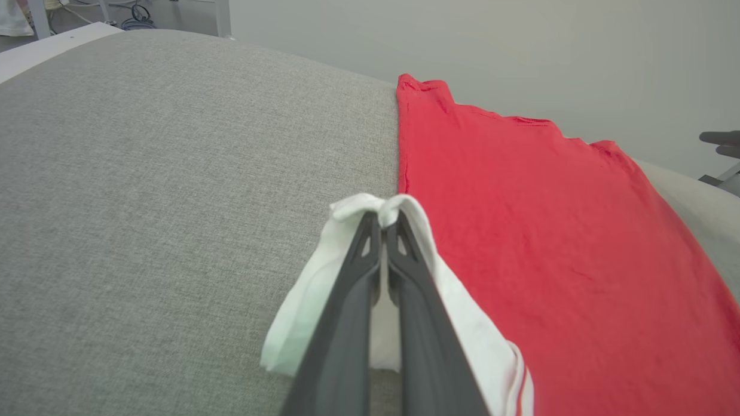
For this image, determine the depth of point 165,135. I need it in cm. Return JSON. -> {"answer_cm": 21.5}
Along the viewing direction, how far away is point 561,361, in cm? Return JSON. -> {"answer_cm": 17.5}
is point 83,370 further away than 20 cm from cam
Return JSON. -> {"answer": false}
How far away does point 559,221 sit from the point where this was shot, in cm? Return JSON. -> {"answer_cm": 25.3}
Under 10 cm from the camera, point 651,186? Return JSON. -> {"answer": false}
